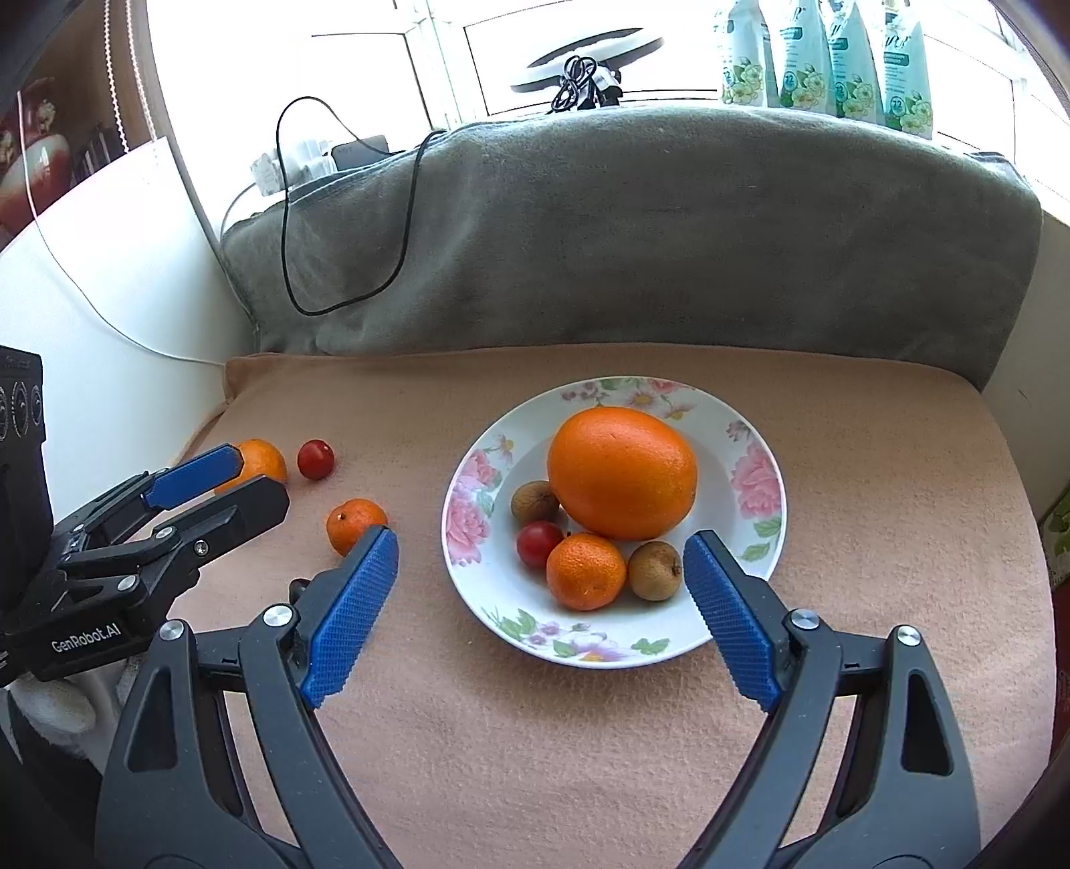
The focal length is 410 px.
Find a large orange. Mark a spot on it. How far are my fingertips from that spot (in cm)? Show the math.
Where the fingertips would meet: at (540, 535), depth ~ 12.9 cm
Large orange: at (622, 472), depth ~ 17.5 cm
Forward = object depth - fingertip depth = 17.5 - 12.9 = 4.6 cm
Right of the fingertips ~ 3.6 cm
Down from the fingertips ~ -1.5 cm
Distance = sqrt(forward**2 + right**2 + down**2) = sqrt(4.6**2 + 3.6**2 + (-1.5)**2) = 6.0 cm
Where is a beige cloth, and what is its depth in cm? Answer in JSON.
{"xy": [481, 753], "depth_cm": 14.1}
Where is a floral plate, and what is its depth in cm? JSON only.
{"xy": [741, 484], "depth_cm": 19.5}
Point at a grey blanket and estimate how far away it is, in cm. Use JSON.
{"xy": [707, 224], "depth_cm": 22.0}
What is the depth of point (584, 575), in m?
0.170
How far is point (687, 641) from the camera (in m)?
0.140
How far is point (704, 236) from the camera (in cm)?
22.6
